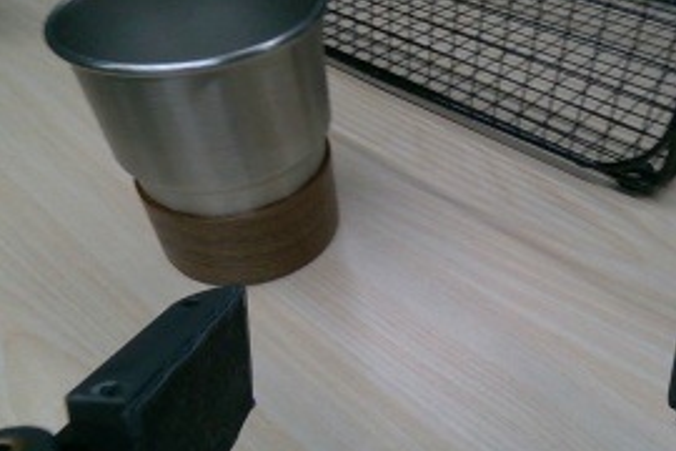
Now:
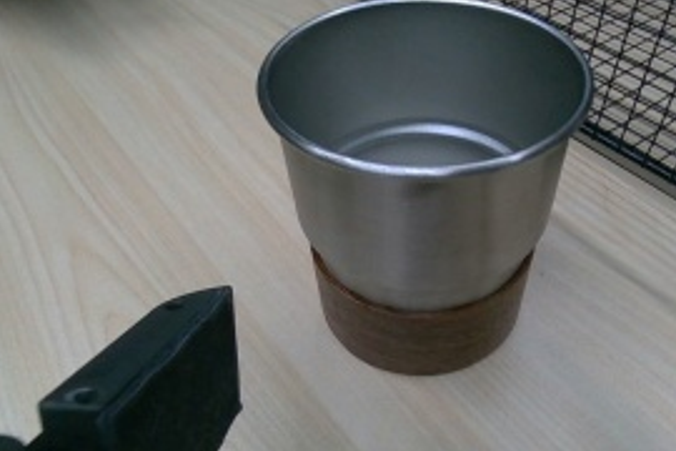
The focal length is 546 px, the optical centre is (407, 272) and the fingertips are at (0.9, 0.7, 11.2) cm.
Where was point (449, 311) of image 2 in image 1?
[256, 212]
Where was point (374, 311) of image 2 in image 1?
[188, 222]
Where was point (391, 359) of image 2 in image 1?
[217, 271]
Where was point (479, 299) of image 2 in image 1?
[284, 198]
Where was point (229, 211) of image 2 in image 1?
[79, 183]
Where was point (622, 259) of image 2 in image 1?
[431, 181]
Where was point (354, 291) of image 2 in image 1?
[173, 209]
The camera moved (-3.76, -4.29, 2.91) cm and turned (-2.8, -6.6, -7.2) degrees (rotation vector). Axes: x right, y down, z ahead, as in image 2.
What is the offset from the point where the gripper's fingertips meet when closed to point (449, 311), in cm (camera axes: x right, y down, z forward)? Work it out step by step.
Same point in image 1: (256, 212)
Lens distortion: small
Corrected for the turn = (256, 212) rotated by (2.8, 6.6, 7.2) degrees = (331, 172)
Shift in y = 172 - 311 = -139 px
Pixels from centre = 172 - 272 = -100 px
Depth = (focal length * move down - pixels from centre * move ahead) / shift = (546 * (-4.29) - (-100) * 2.91) / (-139) = (-2342.34 - (-291)) / (-139) = -2051.34 / (-139) = 14.8 cm
Right of the camera = (x - centre x) * depth / focal length = (449 - 407) * 14.8 / 546 = 1.1 cm
Down from the camera = (y - centre y) * depth / focal length = (311 - 272) * 14.8 / 546 = 1.1 cm
From the fingertips = (right, down, depth) - fingertips = (1.1, 1.1, 14.8) - (0.9, 0.7, 11.2) = (0.2, 0.4, 3.6) cm
Between the fingers? no
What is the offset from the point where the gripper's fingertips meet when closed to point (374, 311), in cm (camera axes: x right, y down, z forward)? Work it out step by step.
Same point in image 1: (188, 222)
Lens distortion: small
Corrected for the turn = (188, 222) rotated by (2.8, 6.6, 7.2) degrees = (266, 175)
Shift in y = 175 - 311 = -136 px
Pixels from centre = 175 - 272 = -97 px
Depth = (focal length * move down - pixels from centre * move ahead) / shift = (546 * (-4.29) - (-97) * 2.91) / (-136) = (-2342.34 - (-282.27)) / (-136) = -2060.07 / (-136) = 15.1 cm
Right of the camera = (x - centre x) * depth / focal length = (374 - 407) * 15.1 / 546 = -0.9 cm
Down from the camera = (y - centre y) * depth / focal length = (311 - 272) * 15.1 / 546 = 1.1 cm
From the fingertips = (right, down, depth) - fingertips = (-0.9, 1.1, 15.1) - (0.9, 0.7, 11.2) = (-1.8, 0.4, 3.9) cm
Between the fingers? no
